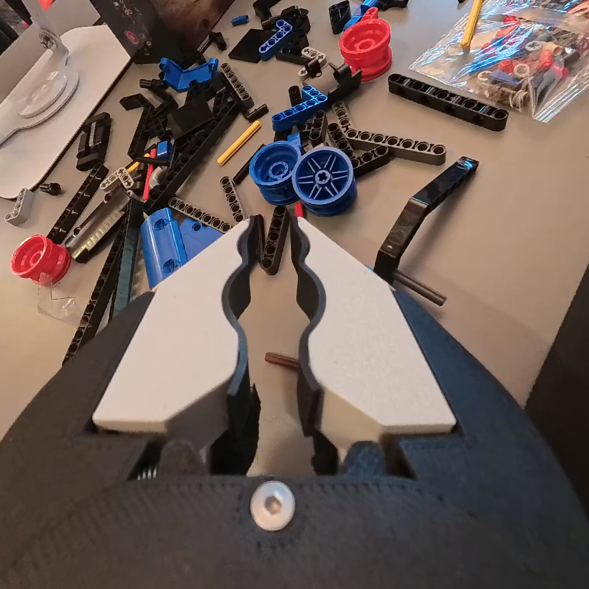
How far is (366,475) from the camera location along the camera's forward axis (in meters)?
0.06

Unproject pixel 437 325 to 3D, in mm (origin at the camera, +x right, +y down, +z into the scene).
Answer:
(33, 7, 87)

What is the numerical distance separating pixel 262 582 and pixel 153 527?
0.051 ft

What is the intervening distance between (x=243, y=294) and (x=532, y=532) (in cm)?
7.8

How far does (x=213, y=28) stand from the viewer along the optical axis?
0.29 metres

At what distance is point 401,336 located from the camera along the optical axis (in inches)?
3.31

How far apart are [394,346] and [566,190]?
0.448 ft

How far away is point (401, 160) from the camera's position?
0.619ft

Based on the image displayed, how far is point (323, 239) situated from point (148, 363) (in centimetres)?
6.6

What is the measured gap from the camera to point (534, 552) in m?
0.05

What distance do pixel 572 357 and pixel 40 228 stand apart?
1.086 feet

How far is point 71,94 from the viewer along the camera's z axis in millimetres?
320

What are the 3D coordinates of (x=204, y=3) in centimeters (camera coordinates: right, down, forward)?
(-7.8, -25.1, 27.6)

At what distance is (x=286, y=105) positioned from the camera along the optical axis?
23.1cm

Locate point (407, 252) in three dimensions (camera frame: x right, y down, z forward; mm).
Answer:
(53, -22, 170)

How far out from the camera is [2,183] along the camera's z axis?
300mm

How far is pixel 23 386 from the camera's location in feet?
0.69
